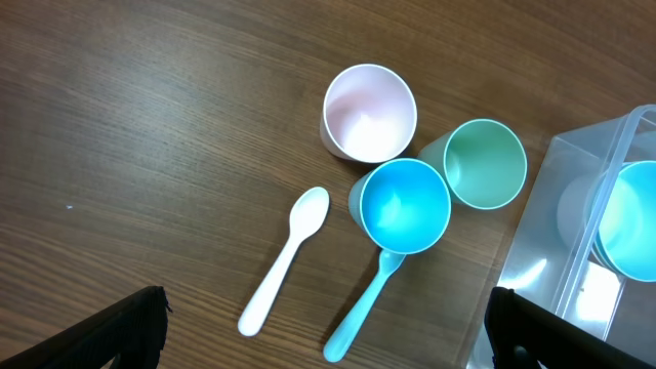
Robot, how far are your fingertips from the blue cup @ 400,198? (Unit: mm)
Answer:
250
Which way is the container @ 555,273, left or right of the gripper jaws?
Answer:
right
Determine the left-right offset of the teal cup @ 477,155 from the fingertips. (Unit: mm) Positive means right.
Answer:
149
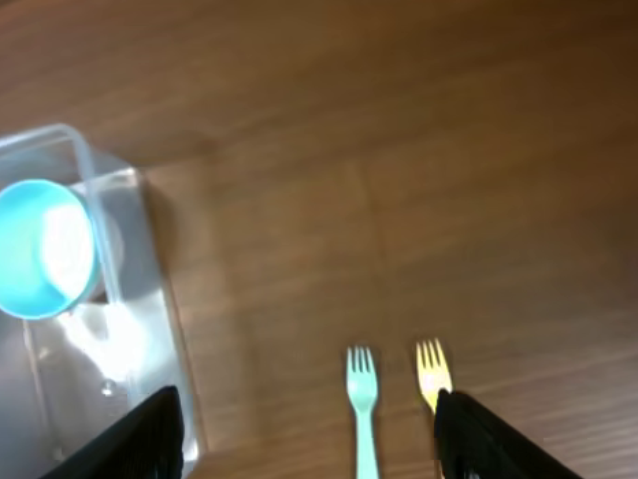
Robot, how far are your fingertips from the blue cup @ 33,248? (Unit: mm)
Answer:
421
